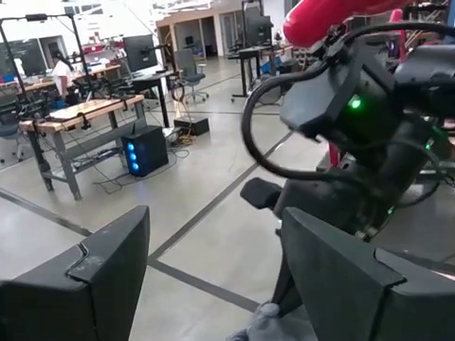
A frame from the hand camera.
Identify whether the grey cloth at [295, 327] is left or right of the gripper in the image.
Right.
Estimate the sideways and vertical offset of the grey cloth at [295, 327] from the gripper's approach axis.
Right: 3.3 in and down: 6.6 in.
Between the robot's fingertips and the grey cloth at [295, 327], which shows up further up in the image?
The robot's fingertips.
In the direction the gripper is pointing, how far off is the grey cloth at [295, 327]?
Approx. 4.5 in.
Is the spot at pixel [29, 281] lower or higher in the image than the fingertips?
Lower.
